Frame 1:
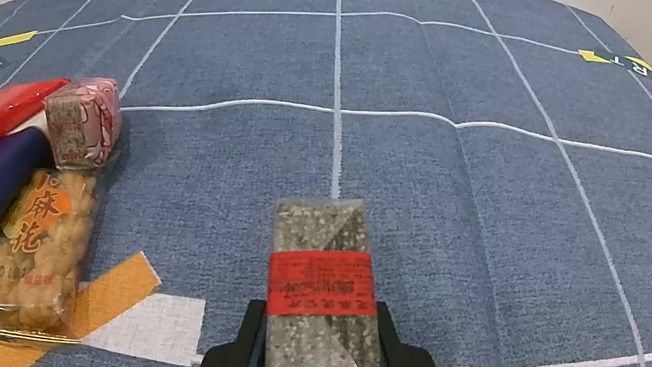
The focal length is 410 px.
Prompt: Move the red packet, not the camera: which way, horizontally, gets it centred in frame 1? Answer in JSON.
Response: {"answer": "right"}

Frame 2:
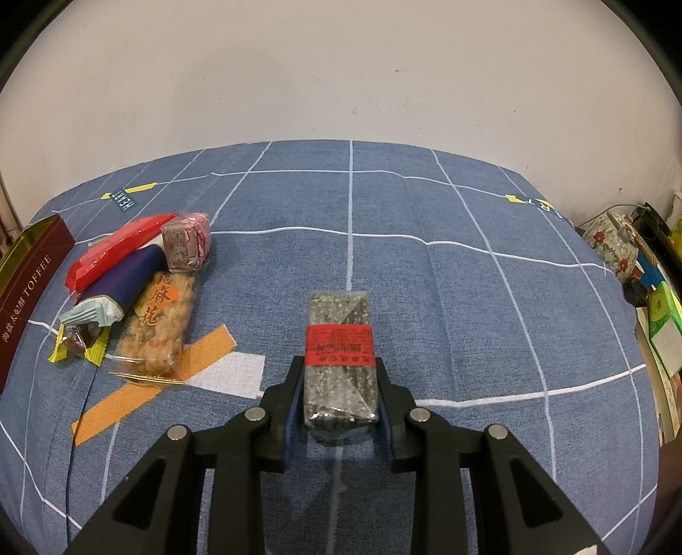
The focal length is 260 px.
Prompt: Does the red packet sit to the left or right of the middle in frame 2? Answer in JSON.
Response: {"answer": "left"}

